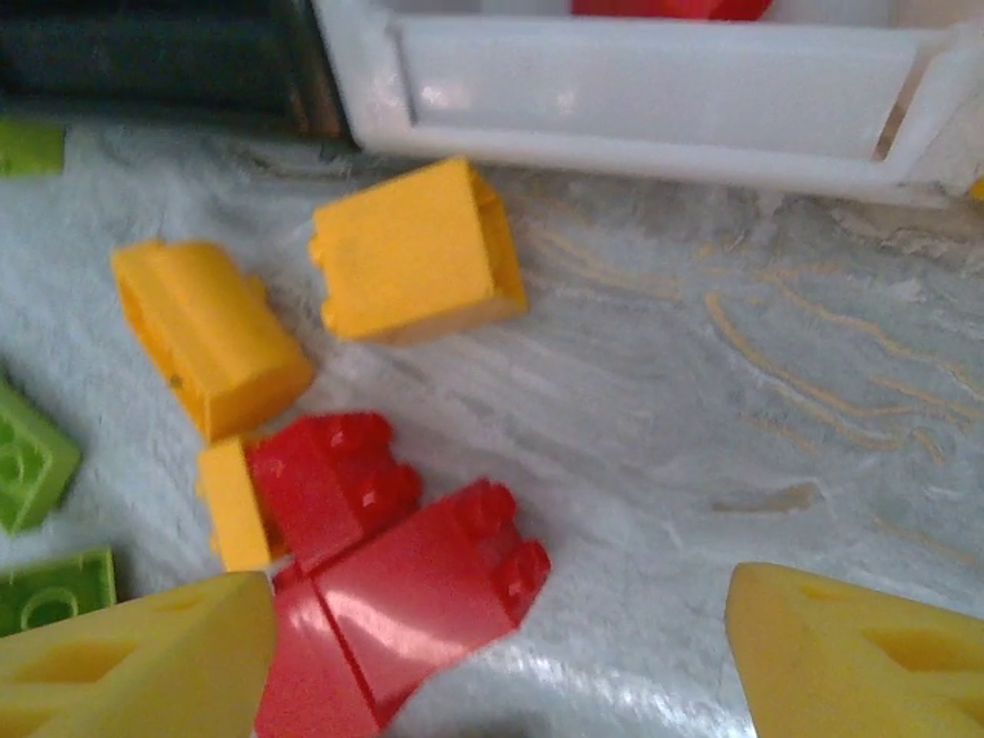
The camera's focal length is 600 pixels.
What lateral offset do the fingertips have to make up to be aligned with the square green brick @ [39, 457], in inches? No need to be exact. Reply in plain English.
The arm's lateral step to align the jaws with the square green brick @ [39, 457] is 6 in left.

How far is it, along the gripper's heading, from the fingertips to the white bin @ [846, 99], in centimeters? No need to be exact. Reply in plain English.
Counting only the direction the gripper points, the white bin @ [846, 99] is ahead of the jaw tips by 4 cm.

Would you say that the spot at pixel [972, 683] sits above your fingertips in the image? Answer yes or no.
No.

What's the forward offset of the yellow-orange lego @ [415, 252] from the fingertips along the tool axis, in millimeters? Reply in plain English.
The approach-axis offset between the TCP and the yellow-orange lego @ [415, 252] is 60 mm.

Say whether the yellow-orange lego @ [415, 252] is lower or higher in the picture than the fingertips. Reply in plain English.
In the picture, the yellow-orange lego @ [415, 252] appears higher than the fingertips.

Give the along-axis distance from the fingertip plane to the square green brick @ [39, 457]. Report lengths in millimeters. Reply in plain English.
Along where the gripper points, the separation between its tips and the square green brick @ [39, 457] is 91 mm.

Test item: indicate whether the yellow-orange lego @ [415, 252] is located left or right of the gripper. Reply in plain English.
The side of the gripper that the yellow-orange lego @ [415, 252] is on is the left.

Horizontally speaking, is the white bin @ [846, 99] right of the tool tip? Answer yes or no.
yes

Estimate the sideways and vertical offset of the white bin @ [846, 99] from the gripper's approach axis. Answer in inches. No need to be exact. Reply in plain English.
To line the gripper up with the white bin @ [846, 99] in its own frame, it should move 2 in right and 3 in up.

